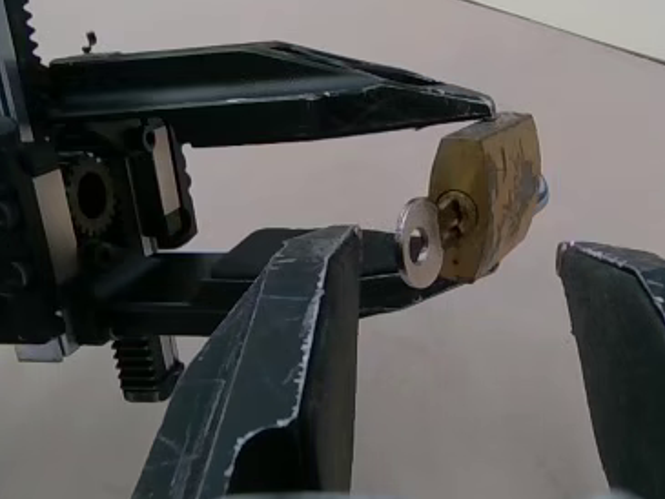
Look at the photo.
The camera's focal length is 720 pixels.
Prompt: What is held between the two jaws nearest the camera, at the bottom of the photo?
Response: Nothing, they are empty

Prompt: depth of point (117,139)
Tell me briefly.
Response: It's 14.6cm away.

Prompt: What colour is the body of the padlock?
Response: The padlock's body is a worn brass or gold colour.

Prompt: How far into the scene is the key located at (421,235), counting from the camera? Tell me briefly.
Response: Depth: 13.0cm.

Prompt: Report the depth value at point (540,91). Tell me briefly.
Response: Maybe 30.6cm.

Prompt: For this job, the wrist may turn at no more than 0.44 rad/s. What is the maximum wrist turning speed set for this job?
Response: The maximum wrist turning speed is 0.44 rad/s.

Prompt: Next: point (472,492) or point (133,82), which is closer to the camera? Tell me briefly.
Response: It looks like point (133,82) is nearer.

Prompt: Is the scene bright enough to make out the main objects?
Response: Yes, the scene is lit well enough to make out the main objects.

